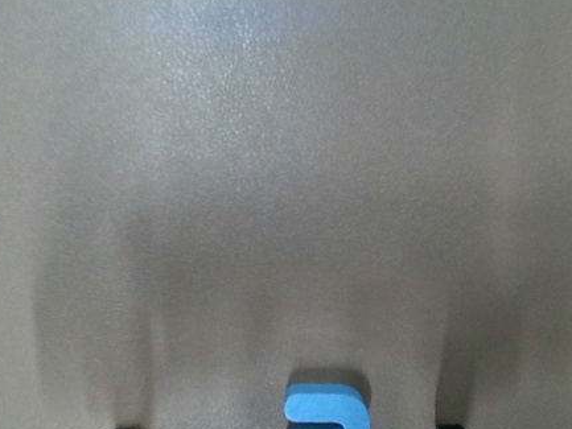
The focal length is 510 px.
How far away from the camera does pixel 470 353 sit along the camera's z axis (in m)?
0.145

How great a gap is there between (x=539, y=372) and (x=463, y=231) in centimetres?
5.0

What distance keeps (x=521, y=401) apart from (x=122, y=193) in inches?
5.19

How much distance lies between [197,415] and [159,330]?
0.028 metres

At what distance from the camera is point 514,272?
0.472 ft

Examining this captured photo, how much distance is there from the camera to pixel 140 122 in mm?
144

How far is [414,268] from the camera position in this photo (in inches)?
5.69

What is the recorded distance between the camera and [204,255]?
146 millimetres

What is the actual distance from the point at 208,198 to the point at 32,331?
64 mm

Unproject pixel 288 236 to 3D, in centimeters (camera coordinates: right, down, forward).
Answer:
(0.1, 0.7, 14.5)

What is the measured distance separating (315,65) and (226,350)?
84 millimetres

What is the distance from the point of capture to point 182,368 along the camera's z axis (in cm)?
14.8

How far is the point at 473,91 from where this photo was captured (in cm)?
14.1

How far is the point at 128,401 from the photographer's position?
149 millimetres

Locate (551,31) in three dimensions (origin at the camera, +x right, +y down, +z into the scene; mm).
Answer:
(74, -51, 140)

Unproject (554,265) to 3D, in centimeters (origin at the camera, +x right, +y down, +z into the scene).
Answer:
(7.8, 1.5, 14.3)

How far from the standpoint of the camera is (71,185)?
146 millimetres

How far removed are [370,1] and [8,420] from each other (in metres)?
0.157
